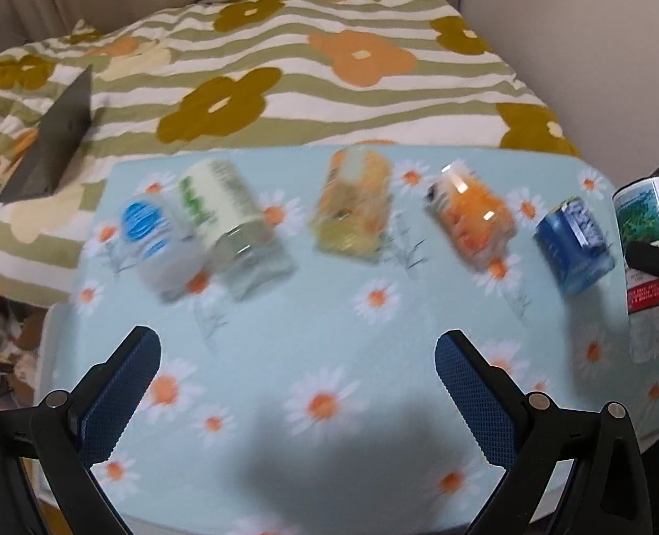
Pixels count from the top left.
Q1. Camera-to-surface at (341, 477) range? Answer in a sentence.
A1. Looking through the camera, the surface at (341, 477) is about 8.5 in away.

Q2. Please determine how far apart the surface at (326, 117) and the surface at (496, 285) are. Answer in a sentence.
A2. The actual distance between the surface at (326, 117) and the surface at (496, 285) is close to 18.4 in.

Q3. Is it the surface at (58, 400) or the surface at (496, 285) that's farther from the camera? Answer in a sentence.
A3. Comparing how far the surface at (58, 400) and the surface at (496, 285) are from the camera, the farther is the surface at (496, 285).

